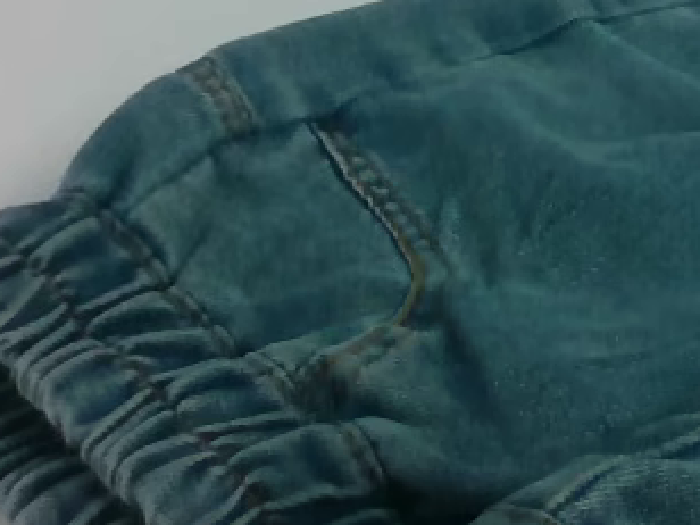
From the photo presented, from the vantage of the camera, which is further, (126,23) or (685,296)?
(126,23)

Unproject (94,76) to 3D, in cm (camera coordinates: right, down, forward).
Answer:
(-6.9, -5.1, 38.6)

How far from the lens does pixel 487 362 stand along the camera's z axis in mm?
299

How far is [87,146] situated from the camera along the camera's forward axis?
332 millimetres

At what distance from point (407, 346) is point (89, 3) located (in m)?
0.171

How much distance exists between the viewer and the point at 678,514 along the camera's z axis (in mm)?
258

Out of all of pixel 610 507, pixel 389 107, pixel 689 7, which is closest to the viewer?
pixel 610 507

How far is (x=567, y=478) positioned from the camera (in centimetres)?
26.3

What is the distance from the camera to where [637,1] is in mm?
443

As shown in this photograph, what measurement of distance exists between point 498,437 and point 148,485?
0.071 m

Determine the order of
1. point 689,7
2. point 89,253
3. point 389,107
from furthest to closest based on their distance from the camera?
point 689,7
point 389,107
point 89,253

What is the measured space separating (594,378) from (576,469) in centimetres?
3.3

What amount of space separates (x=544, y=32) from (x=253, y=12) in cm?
8.9

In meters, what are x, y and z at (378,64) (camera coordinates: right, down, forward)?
(0.008, -0.055, 0.385)

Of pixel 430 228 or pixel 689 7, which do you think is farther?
pixel 689 7

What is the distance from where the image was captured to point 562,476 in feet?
0.870

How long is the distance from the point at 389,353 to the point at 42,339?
0.072 m

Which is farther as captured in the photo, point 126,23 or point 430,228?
point 126,23

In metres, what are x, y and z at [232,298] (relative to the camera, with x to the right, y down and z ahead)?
(-0.026, 0.008, 0.311)

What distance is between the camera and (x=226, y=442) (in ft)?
0.876

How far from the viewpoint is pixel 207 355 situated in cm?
29.1

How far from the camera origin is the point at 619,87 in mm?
404

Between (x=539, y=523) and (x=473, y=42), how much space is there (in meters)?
0.194
